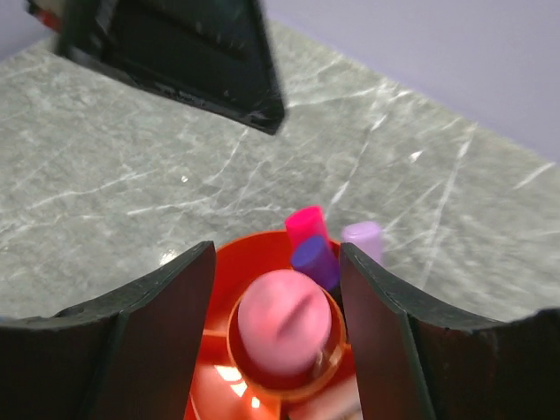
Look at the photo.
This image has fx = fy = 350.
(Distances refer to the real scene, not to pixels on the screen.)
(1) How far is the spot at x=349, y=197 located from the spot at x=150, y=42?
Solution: Around 27.8 cm, point to point.
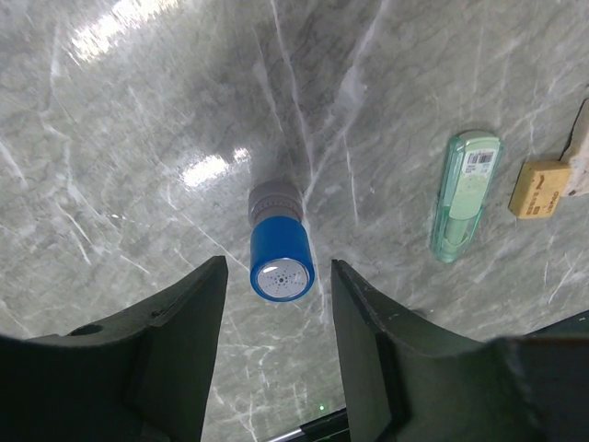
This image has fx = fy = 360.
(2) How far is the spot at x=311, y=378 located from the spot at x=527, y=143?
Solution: Around 23.5 cm, point to point.
